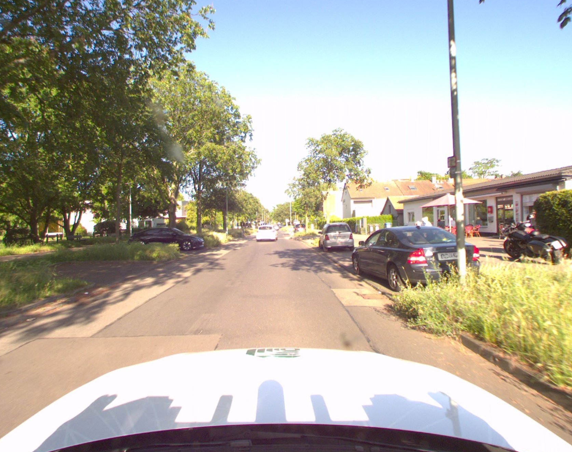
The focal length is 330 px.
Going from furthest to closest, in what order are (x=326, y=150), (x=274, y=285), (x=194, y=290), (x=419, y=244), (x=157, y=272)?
(x=326, y=150) → (x=157, y=272) → (x=274, y=285) → (x=194, y=290) → (x=419, y=244)

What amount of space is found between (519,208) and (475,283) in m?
18.0

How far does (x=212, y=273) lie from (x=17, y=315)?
5490 millimetres

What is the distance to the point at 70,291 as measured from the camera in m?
7.65

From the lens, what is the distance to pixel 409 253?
7.10 m

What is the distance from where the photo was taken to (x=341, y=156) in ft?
83.4

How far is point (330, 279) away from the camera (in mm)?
9376

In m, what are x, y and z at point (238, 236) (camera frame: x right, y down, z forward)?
(-6.08, 1.26, 40.78)

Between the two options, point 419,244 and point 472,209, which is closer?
point 419,244

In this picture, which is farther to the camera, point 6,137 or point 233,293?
point 6,137

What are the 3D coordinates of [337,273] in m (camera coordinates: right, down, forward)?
(1.61, 1.49, 10.67)

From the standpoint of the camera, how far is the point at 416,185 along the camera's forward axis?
64.8 meters

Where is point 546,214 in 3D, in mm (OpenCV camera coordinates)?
(8579, -374, 11448)

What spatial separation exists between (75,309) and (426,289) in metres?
6.68

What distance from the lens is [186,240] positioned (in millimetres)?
20808

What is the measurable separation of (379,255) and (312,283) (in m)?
1.85

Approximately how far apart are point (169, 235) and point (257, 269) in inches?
450

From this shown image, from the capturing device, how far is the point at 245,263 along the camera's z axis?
42.9 ft

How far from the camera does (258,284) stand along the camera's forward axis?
28.3ft

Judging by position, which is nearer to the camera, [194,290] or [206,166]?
[194,290]

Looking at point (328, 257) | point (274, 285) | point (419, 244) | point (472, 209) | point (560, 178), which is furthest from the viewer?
point (472, 209)

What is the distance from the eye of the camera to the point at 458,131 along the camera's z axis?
6.29 m

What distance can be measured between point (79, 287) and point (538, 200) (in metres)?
14.6
